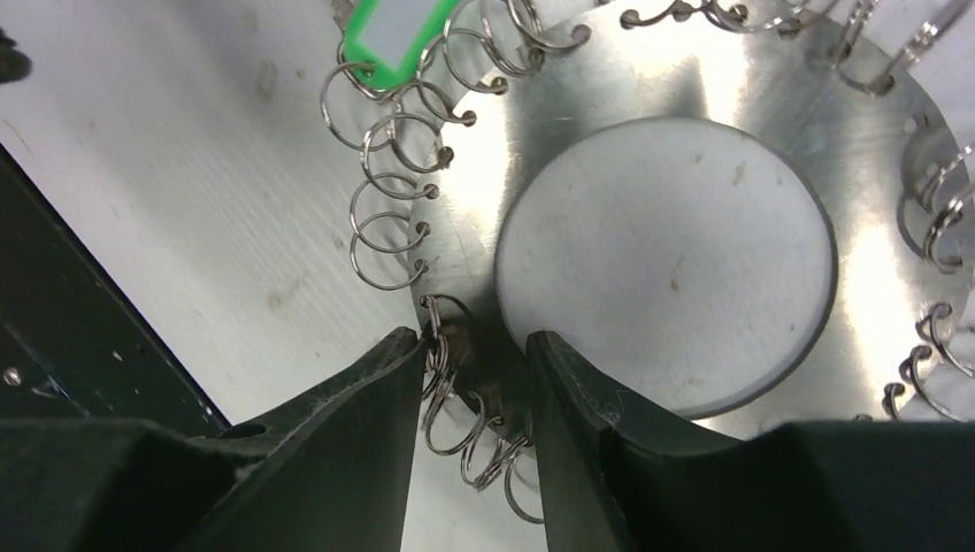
[request] how far till the fingertips are even with the green tag seen at (394, 25)
1: 8 cm
2: 2 cm
3: 5 cm
4: 3 cm
[reply] 3
[request] Gripper needs to go left or right to reach the green tag seen at (394, 25)?
1: left
2: right
[reply] 1
